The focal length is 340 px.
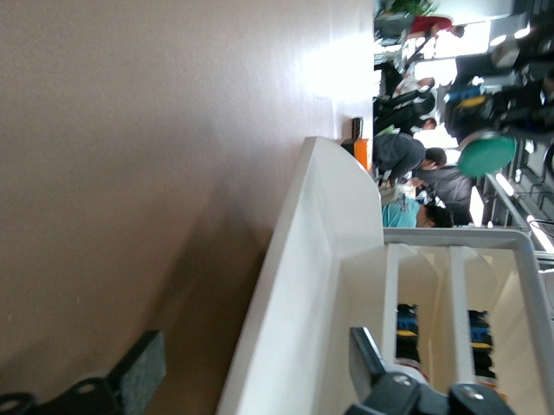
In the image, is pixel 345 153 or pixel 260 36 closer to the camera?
pixel 345 153

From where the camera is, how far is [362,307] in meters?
0.462

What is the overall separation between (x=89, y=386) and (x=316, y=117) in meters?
0.580

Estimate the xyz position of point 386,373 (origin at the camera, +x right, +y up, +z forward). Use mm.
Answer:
(36, -54, 112)

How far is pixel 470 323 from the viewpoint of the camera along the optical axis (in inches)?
13.01

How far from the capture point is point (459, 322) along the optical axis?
31.9 cm

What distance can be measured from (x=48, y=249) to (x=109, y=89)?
96mm

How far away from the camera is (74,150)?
0.574 ft

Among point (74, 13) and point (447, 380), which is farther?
point (447, 380)

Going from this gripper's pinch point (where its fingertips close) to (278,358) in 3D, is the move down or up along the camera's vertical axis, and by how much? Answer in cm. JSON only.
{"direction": "down", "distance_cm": 4.3}

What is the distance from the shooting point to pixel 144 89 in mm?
220

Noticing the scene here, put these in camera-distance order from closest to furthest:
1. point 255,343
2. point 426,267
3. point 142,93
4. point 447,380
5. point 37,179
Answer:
point 37,179, point 255,343, point 142,93, point 447,380, point 426,267

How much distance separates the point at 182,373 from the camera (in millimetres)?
272

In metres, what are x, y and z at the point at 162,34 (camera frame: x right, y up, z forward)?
(-0.082, 0.124, 0.232)

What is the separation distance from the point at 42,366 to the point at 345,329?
1.168 ft

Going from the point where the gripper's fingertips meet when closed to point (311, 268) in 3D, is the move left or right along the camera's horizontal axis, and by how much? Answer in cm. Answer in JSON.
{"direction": "right", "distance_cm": 4.0}

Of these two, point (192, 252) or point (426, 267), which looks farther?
point (426, 267)

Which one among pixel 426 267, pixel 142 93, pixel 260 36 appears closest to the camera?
pixel 142 93

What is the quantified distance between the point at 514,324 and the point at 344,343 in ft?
0.636

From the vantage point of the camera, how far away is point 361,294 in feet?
1.503

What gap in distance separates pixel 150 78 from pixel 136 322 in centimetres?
16.3

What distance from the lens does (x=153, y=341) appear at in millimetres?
139

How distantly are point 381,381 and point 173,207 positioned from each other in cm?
19.4

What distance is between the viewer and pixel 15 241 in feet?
0.493

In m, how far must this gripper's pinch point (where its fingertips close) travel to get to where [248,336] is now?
0.041

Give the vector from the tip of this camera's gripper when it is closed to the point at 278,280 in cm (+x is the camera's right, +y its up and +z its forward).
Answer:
(0.9, 1.5, 6.3)

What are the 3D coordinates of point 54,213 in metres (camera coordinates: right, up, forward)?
(-0.113, -0.001, 0.167)
